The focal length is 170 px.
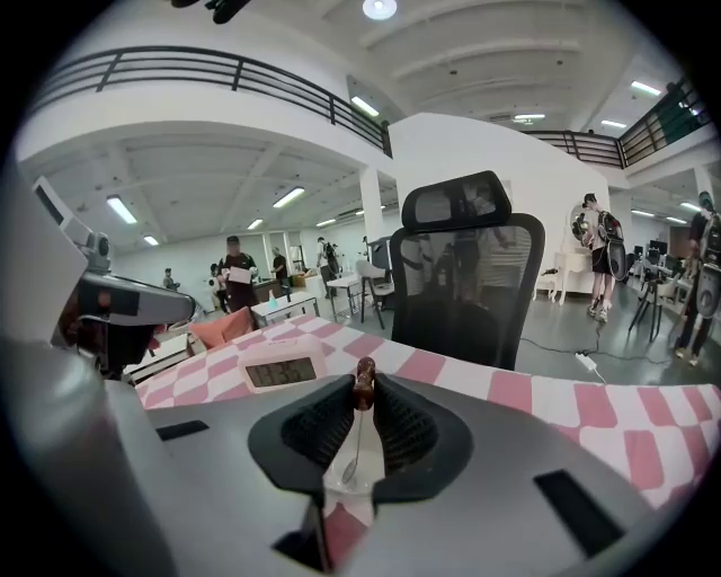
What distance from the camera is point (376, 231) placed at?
2.929 meters

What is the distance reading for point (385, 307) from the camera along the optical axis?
2.736 m

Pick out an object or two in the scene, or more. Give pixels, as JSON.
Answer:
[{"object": "slim metal spoon", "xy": [349, 468]}]

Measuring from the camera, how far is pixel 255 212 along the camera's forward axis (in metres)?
4.337

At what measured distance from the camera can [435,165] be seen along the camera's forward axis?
2.729 metres

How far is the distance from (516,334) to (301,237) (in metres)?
6.777

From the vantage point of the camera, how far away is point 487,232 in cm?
43.4

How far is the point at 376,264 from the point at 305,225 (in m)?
4.594

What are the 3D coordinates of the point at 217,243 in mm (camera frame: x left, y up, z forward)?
(5362, 1721, 5016)

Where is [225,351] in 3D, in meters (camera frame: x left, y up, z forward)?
(0.406, -0.177, 0.405)

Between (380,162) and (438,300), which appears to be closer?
(438,300)

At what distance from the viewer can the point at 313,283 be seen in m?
5.459

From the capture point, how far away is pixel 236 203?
323.3cm

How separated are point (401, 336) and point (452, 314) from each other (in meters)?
0.217

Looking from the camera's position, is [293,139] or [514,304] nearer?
[514,304]

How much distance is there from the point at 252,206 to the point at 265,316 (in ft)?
12.982

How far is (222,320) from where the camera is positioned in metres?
1.467
